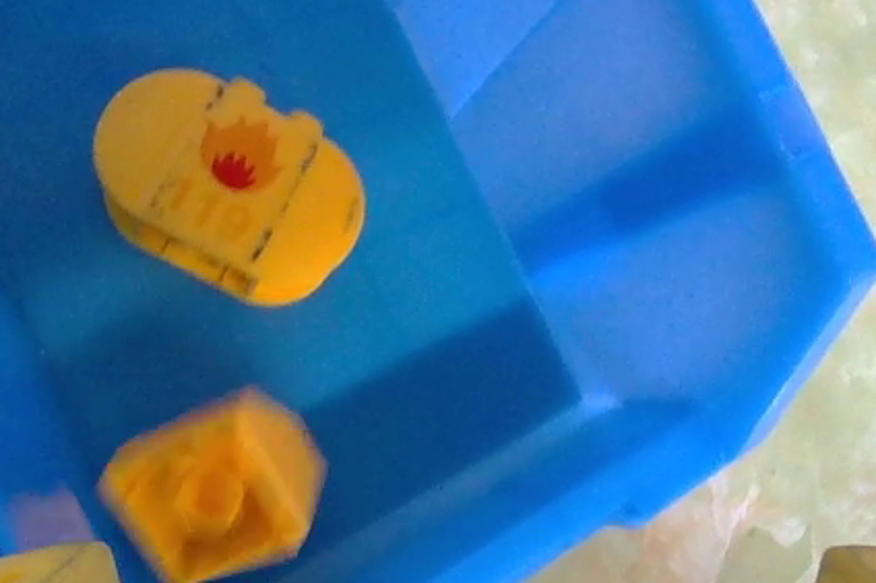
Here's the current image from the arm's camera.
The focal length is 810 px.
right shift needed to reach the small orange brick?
No.
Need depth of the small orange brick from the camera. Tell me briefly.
Measured from the camera, the small orange brick is 16.6 cm away.
